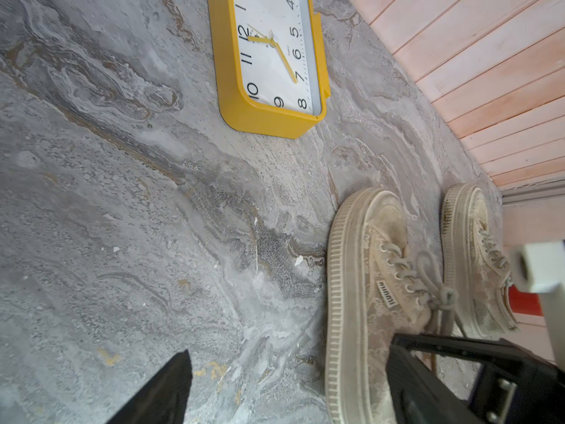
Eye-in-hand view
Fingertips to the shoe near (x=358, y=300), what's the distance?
around 5.5 inches
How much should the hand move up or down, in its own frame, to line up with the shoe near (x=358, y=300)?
down: 2.8 inches
